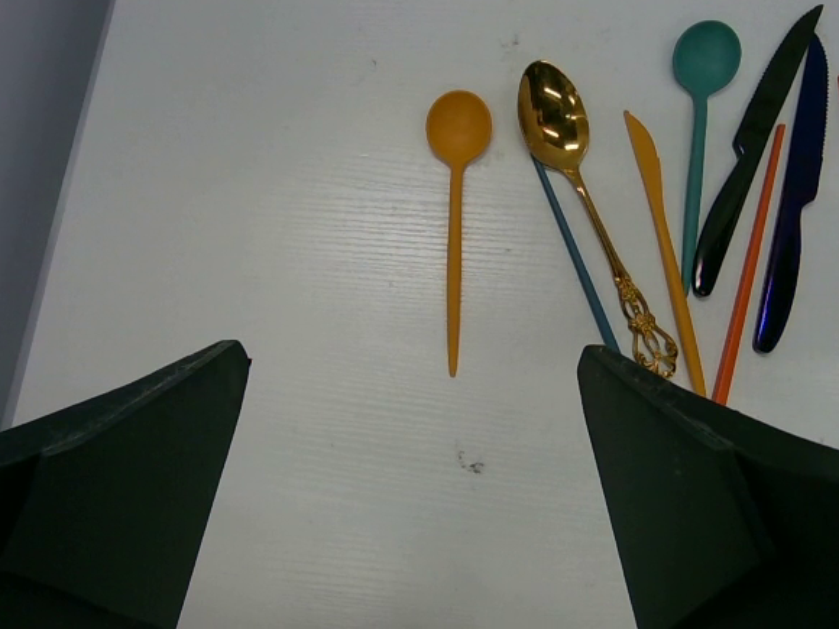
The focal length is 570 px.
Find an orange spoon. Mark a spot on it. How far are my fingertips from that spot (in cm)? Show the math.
Where the fingertips would meet: at (412, 355), depth: about 14.9 cm
Orange spoon: at (454, 210), depth: about 35.3 cm
Ahead = object depth - fingertip depth = 35.3 - 14.9 = 20.4 cm
Right of the fingertips: about 1.9 cm
Down from the fingertips: about -6.7 cm
Distance = sqrt(ahead^2 + right^2 + down^2) = sqrt(20.4^2 + 1.9^2 + (-6.7)^2) = 21.6 cm
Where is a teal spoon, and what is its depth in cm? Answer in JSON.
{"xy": [699, 94], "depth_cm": 35.5}
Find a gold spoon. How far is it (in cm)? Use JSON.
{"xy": [576, 167], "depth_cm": 35.1}
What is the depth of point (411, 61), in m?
0.378
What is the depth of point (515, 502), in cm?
31.9
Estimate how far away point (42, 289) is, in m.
0.365
